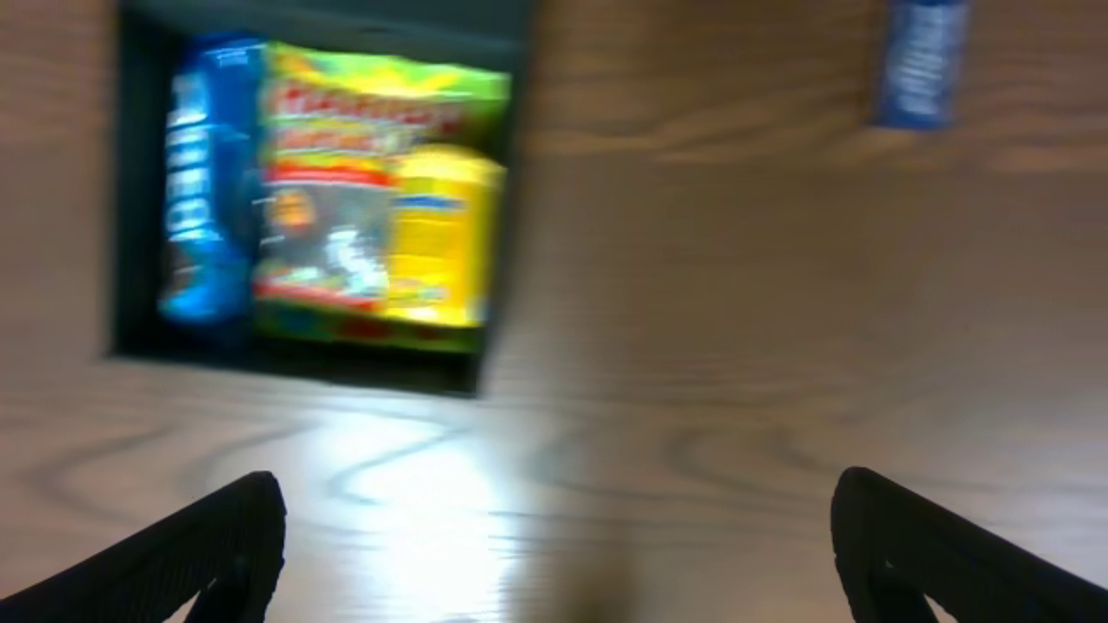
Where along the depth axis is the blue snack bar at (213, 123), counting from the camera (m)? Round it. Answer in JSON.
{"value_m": 0.31}
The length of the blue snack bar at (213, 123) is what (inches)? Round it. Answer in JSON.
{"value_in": 6}
